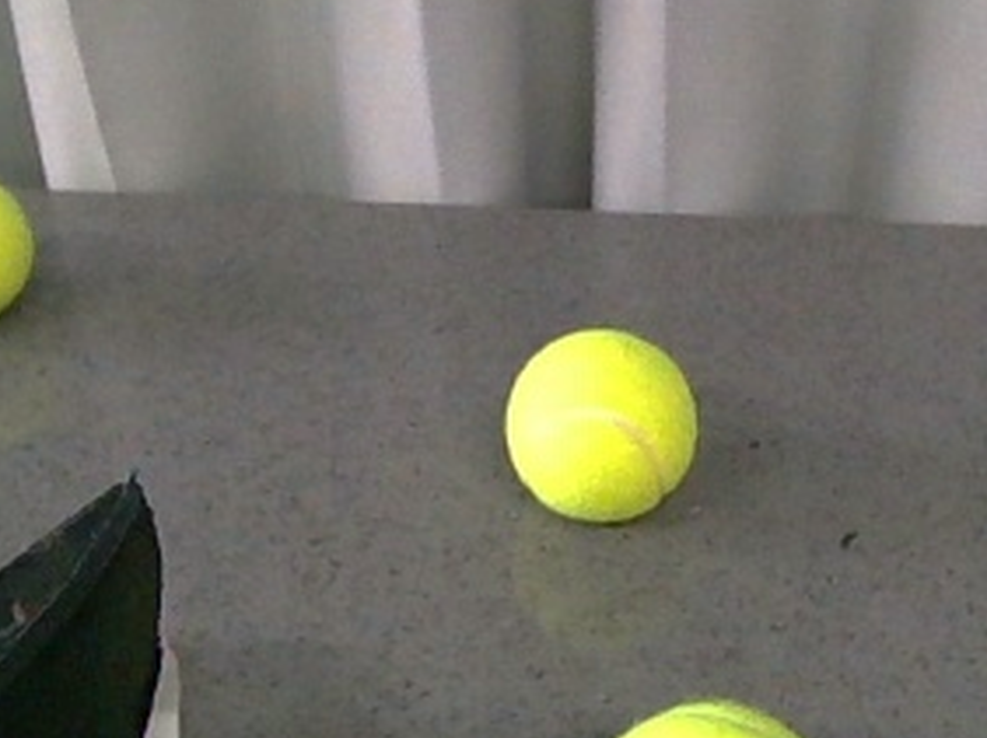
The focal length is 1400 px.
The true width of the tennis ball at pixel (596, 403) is 6.6 centimeters.
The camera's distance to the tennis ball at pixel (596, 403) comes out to 47.3 centimeters.
